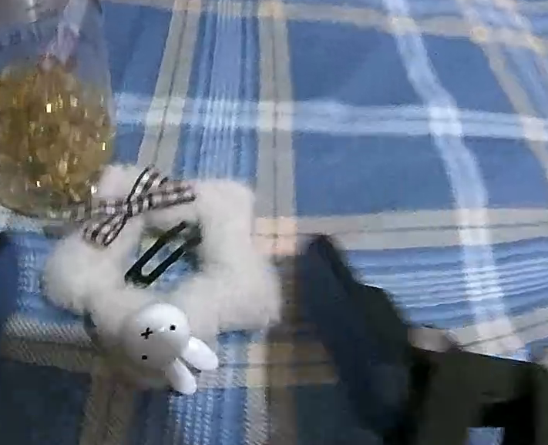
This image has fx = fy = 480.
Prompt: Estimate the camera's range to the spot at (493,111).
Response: 0.181 m

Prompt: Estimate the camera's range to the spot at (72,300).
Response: 0.109 m

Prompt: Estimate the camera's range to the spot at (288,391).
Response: 0.114 m

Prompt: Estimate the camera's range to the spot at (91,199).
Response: 0.121 m

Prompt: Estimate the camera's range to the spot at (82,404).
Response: 0.103 m

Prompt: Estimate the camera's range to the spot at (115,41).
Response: 0.171 m

